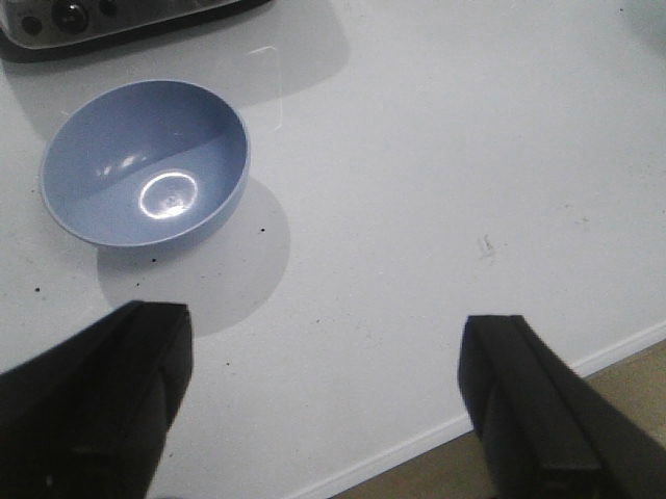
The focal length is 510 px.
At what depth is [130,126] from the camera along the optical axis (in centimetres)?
37.9

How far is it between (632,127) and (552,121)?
0.207 ft

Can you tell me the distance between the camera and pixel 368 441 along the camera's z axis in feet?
1.002

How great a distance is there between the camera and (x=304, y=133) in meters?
0.417

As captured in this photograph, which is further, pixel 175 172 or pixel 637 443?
pixel 175 172

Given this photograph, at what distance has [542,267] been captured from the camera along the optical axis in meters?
0.357

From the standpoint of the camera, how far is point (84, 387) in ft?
0.266

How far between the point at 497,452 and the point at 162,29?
1.510 feet

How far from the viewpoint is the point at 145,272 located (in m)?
0.358

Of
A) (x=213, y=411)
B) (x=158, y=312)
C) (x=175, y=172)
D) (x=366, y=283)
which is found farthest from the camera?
(x=175, y=172)

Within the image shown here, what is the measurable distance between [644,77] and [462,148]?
180 millimetres

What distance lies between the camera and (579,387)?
8.4 cm

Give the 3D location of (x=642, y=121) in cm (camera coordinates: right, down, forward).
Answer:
(25.0, -8.5, 41.7)

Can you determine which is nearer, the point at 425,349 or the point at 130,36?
the point at 425,349

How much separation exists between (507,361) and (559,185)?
0.332 m

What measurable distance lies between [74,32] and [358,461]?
39.2cm

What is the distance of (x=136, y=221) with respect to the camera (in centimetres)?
37.2

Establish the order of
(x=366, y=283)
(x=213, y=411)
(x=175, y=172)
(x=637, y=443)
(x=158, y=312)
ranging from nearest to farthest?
(x=637, y=443)
(x=158, y=312)
(x=213, y=411)
(x=366, y=283)
(x=175, y=172)

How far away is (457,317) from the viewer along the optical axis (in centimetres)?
34.1

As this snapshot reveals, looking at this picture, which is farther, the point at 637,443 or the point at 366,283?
the point at 366,283

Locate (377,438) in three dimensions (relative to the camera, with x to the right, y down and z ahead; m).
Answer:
(0.026, 0.127, 0.306)

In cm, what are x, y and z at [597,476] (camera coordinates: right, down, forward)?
(3.5, 3.4, 6.9)

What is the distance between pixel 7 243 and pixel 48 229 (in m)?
0.028
